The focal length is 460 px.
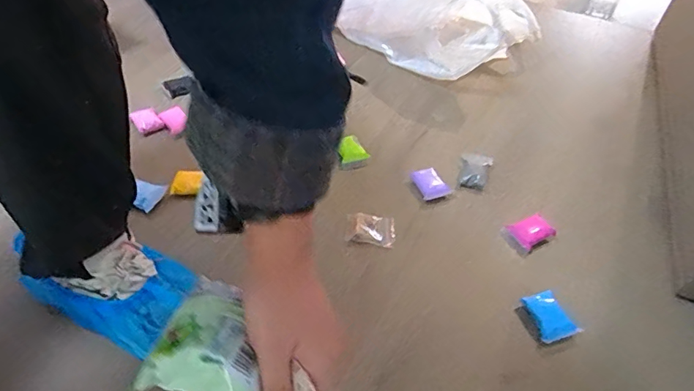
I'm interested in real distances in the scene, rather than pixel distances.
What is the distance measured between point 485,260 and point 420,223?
0.112m

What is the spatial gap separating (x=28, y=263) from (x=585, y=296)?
0.680 meters

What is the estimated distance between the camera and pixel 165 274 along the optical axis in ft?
1.850

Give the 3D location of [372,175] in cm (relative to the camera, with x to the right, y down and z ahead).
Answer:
(4.5, -3.4, 78.8)

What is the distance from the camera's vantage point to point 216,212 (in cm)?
32.9

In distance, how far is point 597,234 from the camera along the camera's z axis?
2.332 feet

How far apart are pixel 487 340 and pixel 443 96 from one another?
0.553 m

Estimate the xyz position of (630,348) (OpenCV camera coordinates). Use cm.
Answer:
(35.5, 19.1, 57.6)

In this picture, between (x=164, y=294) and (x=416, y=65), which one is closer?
(x=164, y=294)

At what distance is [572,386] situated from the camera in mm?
545

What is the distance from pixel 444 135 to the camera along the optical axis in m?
0.865

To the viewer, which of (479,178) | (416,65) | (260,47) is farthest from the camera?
(416,65)

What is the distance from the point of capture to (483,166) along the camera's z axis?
0.789 metres

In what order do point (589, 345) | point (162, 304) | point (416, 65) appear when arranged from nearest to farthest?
point (162, 304) → point (589, 345) → point (416, 65)

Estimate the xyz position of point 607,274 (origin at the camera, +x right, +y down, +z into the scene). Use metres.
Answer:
(0.368, 0.111, 0.650)

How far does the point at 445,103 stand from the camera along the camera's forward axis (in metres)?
0.976

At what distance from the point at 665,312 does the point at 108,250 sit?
0.698 m

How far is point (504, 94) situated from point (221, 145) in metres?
0.866

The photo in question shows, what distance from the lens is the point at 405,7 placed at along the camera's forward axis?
36.58 inches

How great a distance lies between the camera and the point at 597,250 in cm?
68.1

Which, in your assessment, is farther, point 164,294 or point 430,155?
point 430,155

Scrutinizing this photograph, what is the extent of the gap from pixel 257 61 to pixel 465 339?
47.0 cm
